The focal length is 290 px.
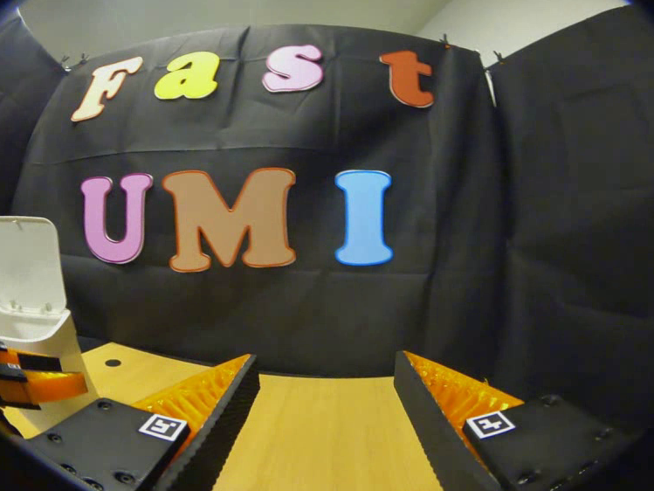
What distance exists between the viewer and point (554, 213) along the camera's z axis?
619 mm

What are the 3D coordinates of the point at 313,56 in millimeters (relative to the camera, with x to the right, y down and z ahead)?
(-37, -735, 788)

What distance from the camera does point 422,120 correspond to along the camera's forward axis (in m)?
0.803

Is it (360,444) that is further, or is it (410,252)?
(410,252)

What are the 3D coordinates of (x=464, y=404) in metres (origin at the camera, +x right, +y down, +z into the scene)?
(0.056, 0.070, 0.088)

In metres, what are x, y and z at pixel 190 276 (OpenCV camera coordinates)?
(-0.392, 0.099, 0.761)

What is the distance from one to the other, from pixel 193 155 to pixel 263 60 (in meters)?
0.453

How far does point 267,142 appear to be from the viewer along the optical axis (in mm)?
770

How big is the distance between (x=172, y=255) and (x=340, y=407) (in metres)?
0.654

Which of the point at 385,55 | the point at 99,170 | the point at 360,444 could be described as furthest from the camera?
the point at 385,55

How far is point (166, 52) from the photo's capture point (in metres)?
0.743

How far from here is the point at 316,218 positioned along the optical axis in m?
0.776

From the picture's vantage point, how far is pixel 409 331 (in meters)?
0.781

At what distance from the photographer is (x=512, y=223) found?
78.7 centimetres

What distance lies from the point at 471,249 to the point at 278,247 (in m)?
0.562

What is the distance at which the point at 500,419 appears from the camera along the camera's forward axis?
0.213 feet

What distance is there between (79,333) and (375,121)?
4.268 ft

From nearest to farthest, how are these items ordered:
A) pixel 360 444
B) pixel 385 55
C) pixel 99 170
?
pixel 360 444
pixel 99 170
pixel 385 55

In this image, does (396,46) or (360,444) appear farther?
(396,46)

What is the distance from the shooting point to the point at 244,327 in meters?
0.771

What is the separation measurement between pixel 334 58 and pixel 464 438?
1.070m

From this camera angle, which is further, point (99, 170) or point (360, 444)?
point (99, 170)

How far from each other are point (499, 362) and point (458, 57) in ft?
4.151
